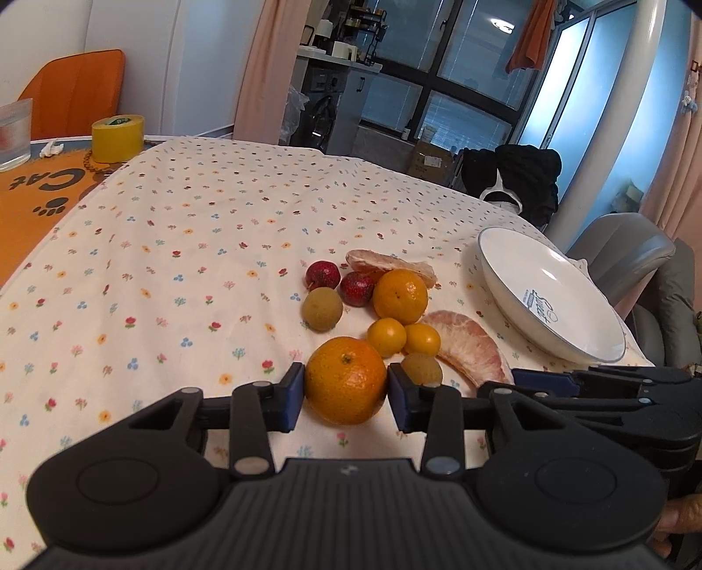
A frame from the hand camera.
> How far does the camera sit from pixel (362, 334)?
~221 mm
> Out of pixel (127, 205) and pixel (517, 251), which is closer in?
pixel (127, 205)
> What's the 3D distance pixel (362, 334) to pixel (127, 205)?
~233 mm
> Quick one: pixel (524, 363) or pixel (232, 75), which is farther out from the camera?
pixel (232, 75)
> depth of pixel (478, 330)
~225 mm
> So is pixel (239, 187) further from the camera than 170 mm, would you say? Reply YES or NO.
YES
